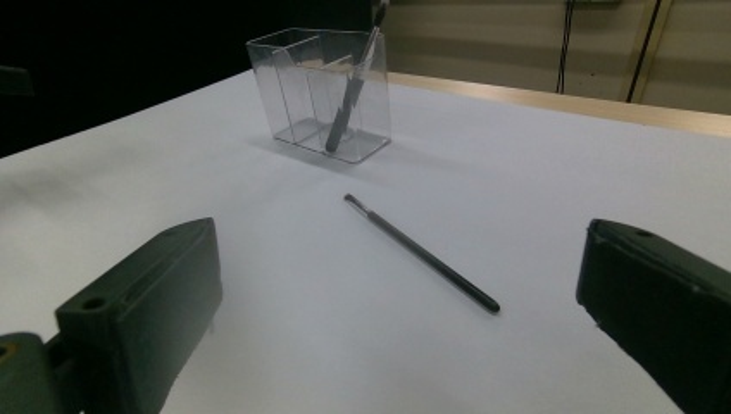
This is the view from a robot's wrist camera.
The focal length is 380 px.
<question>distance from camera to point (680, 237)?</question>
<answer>222 millimetres</answer>
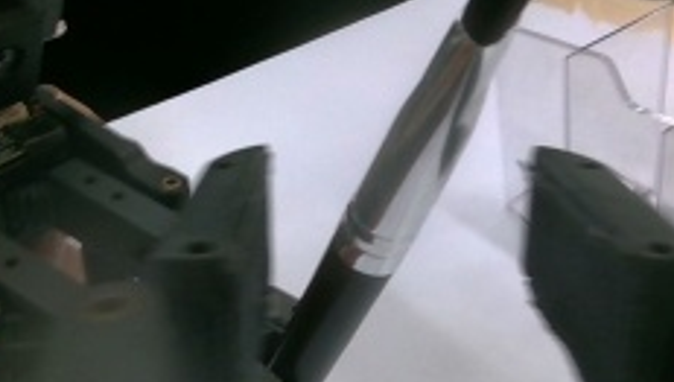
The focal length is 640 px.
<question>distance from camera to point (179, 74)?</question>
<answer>783 millimetres</answer>
